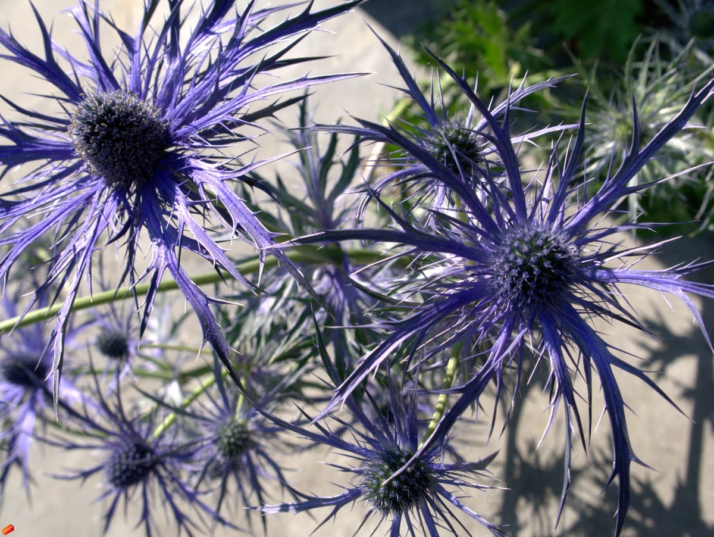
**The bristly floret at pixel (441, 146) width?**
6.9 cm

